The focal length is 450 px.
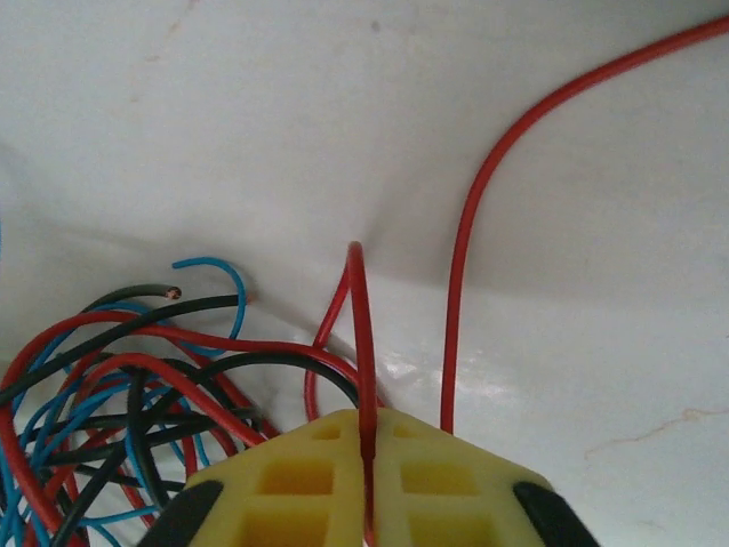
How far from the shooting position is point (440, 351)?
0.124m

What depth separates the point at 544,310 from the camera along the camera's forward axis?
11.5 cm

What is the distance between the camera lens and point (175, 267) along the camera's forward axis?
0.131 m

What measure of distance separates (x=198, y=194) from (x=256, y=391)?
2.47 inches

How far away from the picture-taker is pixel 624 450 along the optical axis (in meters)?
0.125

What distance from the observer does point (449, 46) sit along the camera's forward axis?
0.319ft

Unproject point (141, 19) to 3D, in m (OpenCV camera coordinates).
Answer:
(-0.054, -0.061, 0.107)

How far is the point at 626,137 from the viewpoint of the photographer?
97 millimetres

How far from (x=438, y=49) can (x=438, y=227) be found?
4.0 cm

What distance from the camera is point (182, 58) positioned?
109mm

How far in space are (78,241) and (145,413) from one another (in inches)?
2.22

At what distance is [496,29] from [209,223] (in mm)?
85

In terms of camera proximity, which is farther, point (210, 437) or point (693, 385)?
point (210, 437)

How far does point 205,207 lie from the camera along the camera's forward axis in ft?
0.401

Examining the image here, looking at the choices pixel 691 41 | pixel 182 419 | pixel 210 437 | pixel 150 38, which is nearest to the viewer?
pixel 691 41

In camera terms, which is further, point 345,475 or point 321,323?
point 321,323

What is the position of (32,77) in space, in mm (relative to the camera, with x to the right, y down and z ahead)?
(-88, -52, 118)
